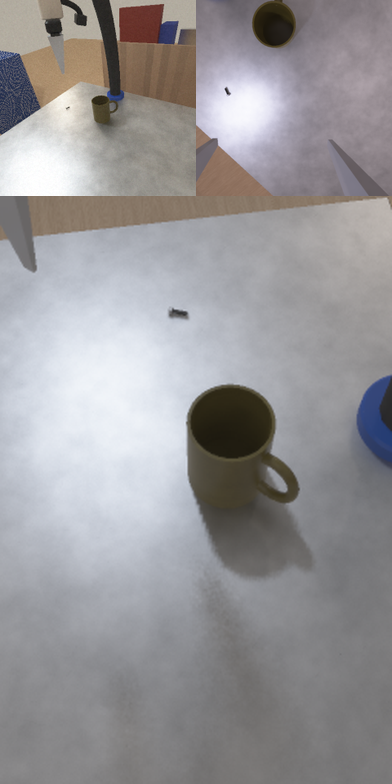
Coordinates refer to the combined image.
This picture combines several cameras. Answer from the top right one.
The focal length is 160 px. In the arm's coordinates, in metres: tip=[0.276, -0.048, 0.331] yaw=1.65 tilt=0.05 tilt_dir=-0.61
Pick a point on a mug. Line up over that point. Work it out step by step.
Mug: pixel (274, 22)
Going straight down, the gripper lands at: (284, 82)
Error right in the picture ≈ -0.023 m
Error up in the picture ≈ 0.132 m
Picture right, in the arm's axes = (cos(yaw), sin(yaw)) = (cos(1.65), sin(1.65)) = (-0.079, 0.997)
Picture up, in the arm's axes = (-sin(yaw), cos(yaw)) = (-0.997, -0.079)
Move = error right * picture right + error up * picture up = -0.023 * (-0.079, 0.997) + 0.132 * (-0.997, -0.079) = (-0.130, -0.033) m
New position = tip + move = (0.276, -0.048) + (-0.130, -0.033) = (0.146, -0.081) m
Distance to move = sqrt((-0.130)^2 + (-0.033)^2) = 0.134 m
Lined up already (within 0.02 m)? 0.134 >= 0.02, so no
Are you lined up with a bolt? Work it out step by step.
Bolt: pixel (226, 92)
Going straight down, the gripper lands at: (284, 82)
Error right in the picture ≈ -0.139 m
Error up in the picture ≈ -0.026 m
Picture right, in the arm's axes = (cos(yaw), sin(yaw)) = (cos(1.65), sin(1.65)) = (-0.079, 0.997)
Picture up, in the arm's axes = (-sin(yaw), cos(yaw)) = (-0.997, -0.079)
Move = error right * picture right + error up * picture up = -0.139 * (-0.079, 0.997) + (-0.026) * (-0.997, -0.079) = (0.037, -0.137) m
New position = tip + move = (0.276, -0.048) + (0.037, -0.137) = (0.313, -0.185) m
Distance to move = sqrt(0.037^2 + (-0.137)^2) = 0.142 m
Lined up (within 0.02 m)? 0.142 >= 0.02, so no
